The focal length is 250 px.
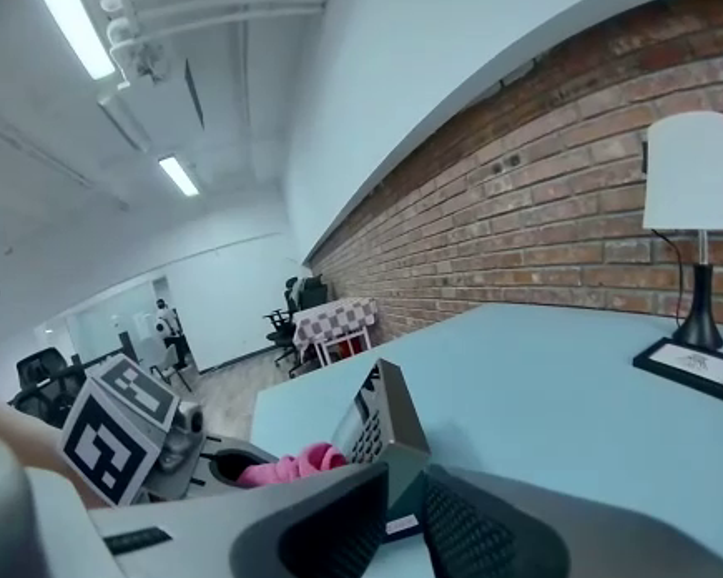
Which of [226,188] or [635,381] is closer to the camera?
[635,381]

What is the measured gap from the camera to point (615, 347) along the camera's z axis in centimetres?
27.7

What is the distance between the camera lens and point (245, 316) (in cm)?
419.3

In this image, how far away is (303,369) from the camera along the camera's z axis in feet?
9.541

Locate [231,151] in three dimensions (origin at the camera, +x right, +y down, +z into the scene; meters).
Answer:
(-1.777, -1.870, 3.192)

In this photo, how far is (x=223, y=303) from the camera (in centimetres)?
411.0

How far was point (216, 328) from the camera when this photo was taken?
407.1cm

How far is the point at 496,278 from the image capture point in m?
0.773

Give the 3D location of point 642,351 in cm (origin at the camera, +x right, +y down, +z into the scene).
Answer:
(40.4, 7.3, 21.7)

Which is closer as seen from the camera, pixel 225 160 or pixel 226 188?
pixel 225 160

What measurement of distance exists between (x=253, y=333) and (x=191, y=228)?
204.8 centimetres

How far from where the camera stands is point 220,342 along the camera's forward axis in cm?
407.9

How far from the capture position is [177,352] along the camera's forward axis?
12.581 feet

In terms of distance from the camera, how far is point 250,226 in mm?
4240

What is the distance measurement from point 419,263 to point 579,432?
109.2 centimetres

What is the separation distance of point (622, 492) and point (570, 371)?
22.1 cm

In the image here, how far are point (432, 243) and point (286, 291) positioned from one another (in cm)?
354.8

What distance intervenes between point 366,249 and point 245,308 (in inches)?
123.86

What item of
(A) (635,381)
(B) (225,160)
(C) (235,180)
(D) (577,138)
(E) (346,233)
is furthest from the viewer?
(C) (235,180)

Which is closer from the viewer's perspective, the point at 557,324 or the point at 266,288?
the point at 557,324

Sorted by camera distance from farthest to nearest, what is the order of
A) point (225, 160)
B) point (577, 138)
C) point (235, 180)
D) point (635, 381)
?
point (235, 180) > point (225, 160) > point (577, 138) > point (635, 381)

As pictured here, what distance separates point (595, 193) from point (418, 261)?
2.797 ft

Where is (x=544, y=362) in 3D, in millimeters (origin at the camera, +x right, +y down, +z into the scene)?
(298, 114, 327)
